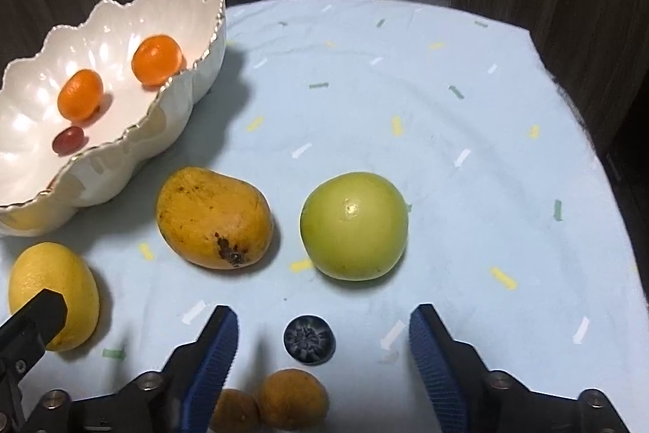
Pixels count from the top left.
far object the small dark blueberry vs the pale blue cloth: the pale blue cloth
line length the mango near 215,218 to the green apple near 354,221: 61 millimetres
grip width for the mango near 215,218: 45 millimetres
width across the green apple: 45 millimetres
